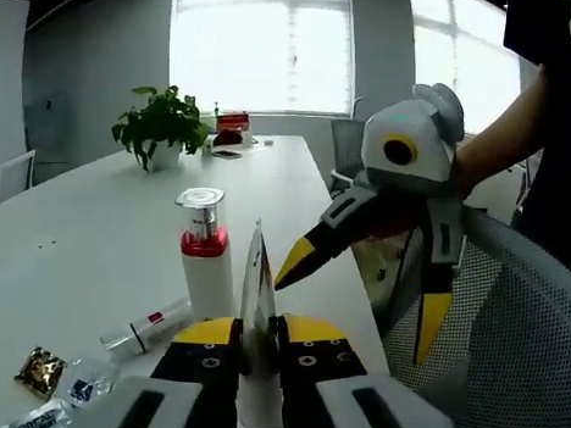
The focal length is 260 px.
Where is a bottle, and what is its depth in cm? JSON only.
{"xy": [205, 237], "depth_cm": 20.9}
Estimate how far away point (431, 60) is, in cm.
195.1
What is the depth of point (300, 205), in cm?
62.5
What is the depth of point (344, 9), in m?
1.946
